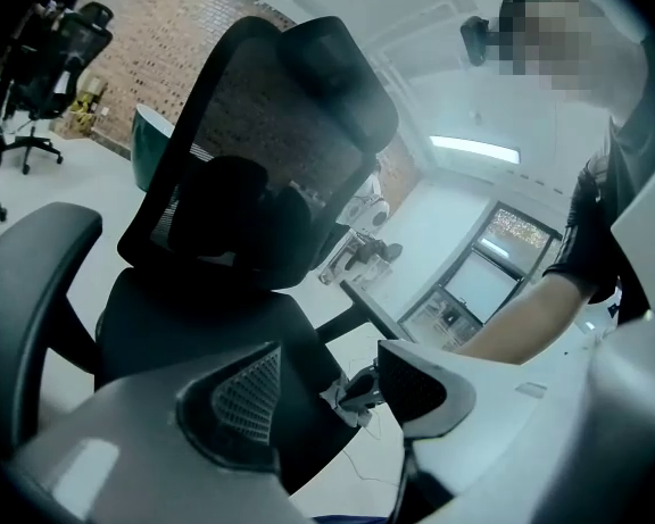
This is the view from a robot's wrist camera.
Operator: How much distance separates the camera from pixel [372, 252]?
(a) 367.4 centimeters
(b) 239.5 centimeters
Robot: (b)
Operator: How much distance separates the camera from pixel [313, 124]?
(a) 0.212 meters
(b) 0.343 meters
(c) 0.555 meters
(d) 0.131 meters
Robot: (b)
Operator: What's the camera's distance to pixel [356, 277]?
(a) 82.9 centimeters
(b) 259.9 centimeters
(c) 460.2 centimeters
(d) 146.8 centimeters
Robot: (b)
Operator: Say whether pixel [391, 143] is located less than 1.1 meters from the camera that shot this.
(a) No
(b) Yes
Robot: (a)
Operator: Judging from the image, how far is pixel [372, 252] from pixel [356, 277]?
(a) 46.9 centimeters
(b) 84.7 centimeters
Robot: (a)
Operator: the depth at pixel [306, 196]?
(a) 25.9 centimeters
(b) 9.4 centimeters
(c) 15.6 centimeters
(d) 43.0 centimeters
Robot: (d)
